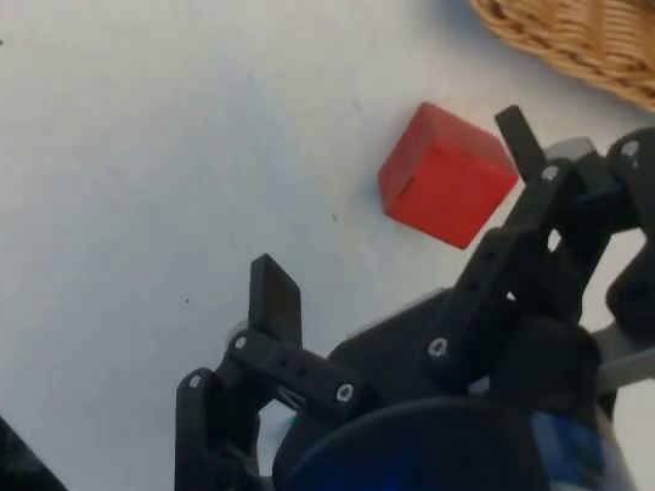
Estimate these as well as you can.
- the red block grasp width (centimeters): 7
- measured depth of the basket (centimeters): 32
- the red block range from camera (centimeters): 37
